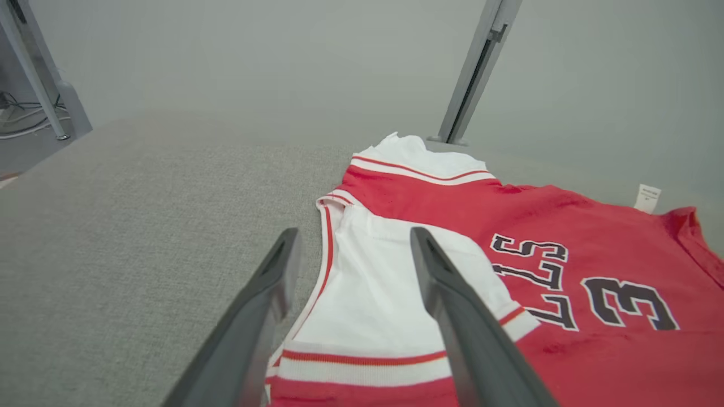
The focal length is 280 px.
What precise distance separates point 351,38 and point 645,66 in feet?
2.208

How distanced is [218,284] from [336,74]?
23.72 inches

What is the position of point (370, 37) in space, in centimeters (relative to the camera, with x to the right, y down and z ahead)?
(1.5, -39.0, 59.6)

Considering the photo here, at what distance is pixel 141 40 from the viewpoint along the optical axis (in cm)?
60.3

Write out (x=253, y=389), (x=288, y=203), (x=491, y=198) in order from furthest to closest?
(x=491, y=198) > (x=288, y=203) > (x=253, y=389)

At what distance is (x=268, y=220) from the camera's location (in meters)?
0.227

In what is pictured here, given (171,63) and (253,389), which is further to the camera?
(171,63)

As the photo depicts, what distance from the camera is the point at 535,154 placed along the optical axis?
2.472 feet

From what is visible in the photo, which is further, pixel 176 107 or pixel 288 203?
pixel 176 107

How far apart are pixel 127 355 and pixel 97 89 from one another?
87.0 cm

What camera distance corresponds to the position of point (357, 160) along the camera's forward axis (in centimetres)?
29.5

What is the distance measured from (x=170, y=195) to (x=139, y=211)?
2.6 centimetres

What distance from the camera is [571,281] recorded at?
0.722ft

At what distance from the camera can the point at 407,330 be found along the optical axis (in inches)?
6.59

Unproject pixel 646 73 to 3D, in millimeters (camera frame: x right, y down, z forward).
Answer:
(658, -331, 604)

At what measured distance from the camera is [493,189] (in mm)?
294

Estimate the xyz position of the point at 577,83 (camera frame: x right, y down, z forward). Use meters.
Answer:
(0.505, -0.311, 0.631)

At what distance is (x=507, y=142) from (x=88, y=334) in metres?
0.845

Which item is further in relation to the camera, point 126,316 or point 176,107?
point 176,107

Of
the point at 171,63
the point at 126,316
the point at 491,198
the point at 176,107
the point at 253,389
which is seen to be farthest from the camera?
the point at 176,107

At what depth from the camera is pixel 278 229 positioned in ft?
0.723

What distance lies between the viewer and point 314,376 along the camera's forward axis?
147 millimetres

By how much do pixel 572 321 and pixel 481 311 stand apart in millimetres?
184
